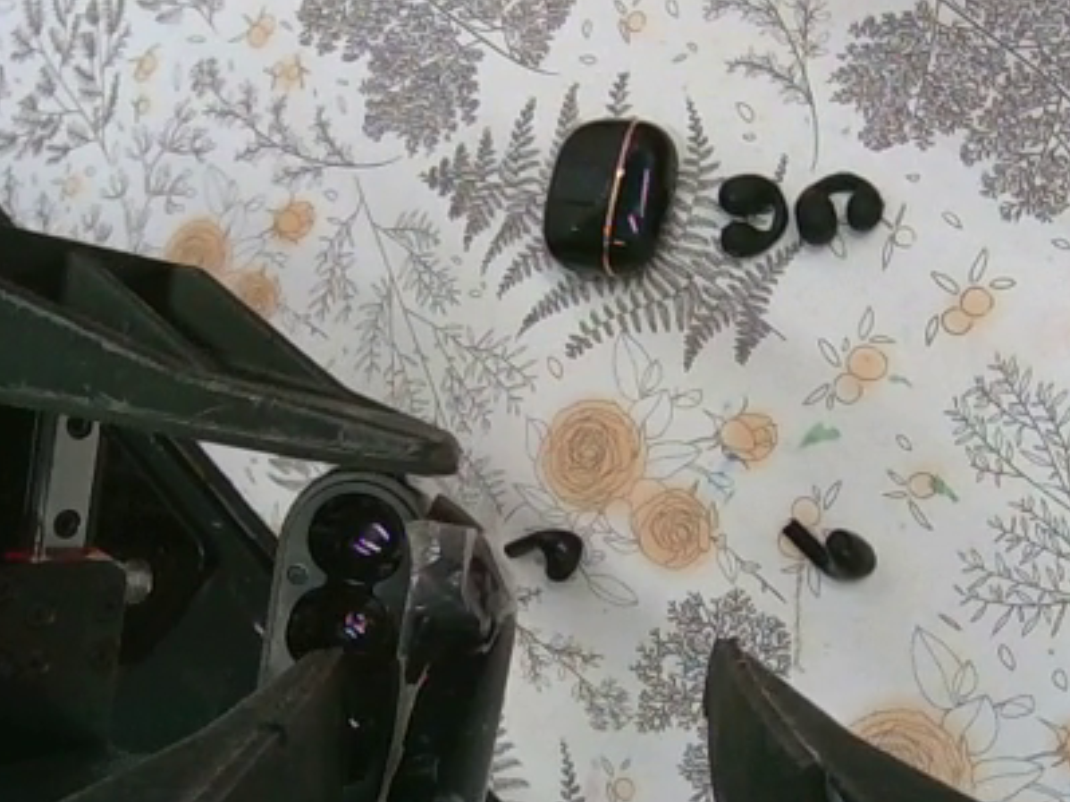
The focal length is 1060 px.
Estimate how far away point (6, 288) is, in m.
0.14
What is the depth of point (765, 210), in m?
0.35
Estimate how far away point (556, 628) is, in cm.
37.5
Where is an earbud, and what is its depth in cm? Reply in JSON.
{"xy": [746, 197], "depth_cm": 34.7}
